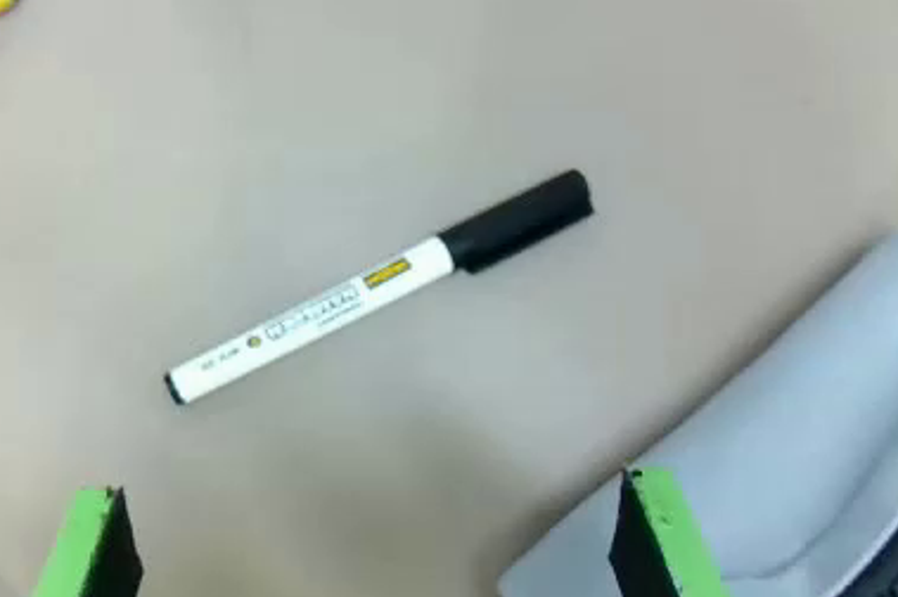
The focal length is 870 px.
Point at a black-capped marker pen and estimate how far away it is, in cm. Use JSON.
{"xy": [546, 209], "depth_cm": 25.3}
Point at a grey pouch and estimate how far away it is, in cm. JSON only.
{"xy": [839, 465], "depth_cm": 20.5}
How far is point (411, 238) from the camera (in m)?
0.257
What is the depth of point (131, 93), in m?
0.251
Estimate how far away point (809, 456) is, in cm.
21.0
